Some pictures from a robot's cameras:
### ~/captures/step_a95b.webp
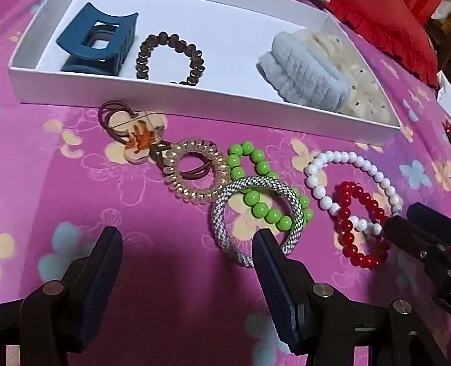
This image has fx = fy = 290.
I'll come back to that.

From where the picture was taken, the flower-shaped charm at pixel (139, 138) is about 0.166 metres away.
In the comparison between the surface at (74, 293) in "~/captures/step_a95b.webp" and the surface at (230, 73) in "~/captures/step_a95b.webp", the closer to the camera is the surface at (74, 293) in "~/captures/step_a95b.webp".
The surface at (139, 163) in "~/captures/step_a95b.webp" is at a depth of 0.167 metres.
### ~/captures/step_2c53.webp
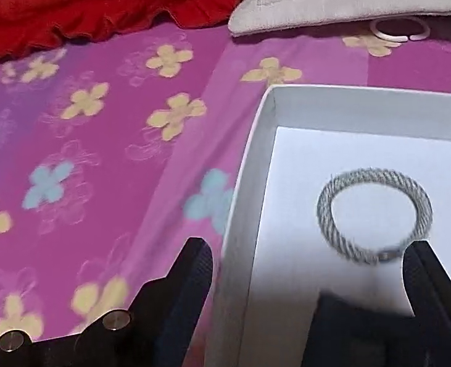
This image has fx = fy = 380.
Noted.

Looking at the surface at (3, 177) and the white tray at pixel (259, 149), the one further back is the surface at (3, 177).
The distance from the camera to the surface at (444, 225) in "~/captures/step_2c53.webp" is 0.173 metres.
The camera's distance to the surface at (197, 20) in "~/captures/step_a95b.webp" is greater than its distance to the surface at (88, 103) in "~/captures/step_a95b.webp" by 0.095 metres.
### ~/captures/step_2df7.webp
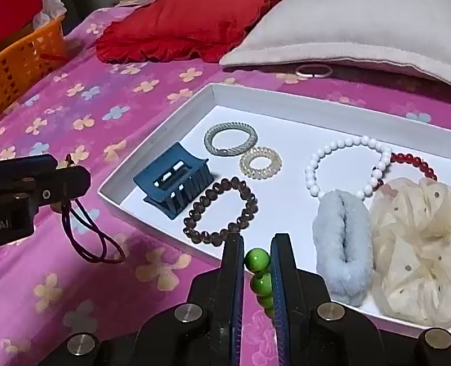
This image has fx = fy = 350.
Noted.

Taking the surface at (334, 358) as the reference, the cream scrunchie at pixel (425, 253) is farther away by 0.147 metres.
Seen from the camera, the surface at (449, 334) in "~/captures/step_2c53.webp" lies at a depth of 0.069 metres.
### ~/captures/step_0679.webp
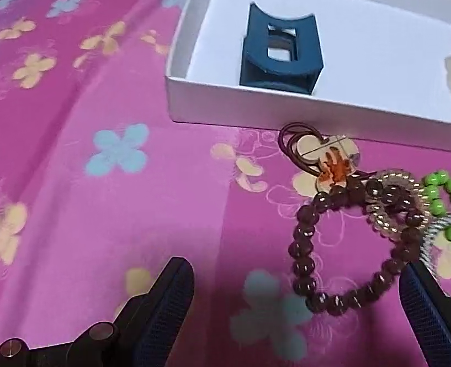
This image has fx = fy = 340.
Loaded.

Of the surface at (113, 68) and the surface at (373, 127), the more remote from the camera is the surface at (113, 68).
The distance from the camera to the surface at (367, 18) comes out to 0.273 metres.
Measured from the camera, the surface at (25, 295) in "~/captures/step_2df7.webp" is 0.286 metres away.
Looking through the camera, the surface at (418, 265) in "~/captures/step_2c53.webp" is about 0.094 metres away.
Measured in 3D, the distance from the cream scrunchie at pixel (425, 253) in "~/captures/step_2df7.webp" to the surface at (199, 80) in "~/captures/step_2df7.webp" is 0.401 metres.
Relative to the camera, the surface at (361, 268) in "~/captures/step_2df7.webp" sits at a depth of 0.201 metres.
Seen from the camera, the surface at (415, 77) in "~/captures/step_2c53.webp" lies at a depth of 0.238 metres.
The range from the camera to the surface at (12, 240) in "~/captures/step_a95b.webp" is 0.118 metres.
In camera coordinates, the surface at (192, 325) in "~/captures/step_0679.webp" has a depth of 0.137 metres.
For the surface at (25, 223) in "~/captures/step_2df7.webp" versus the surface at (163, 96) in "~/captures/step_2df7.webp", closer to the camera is the surface at (25, 223) in "~/captures/step_2df7.webp".
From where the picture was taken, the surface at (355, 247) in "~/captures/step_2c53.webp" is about 0.175 metres away.
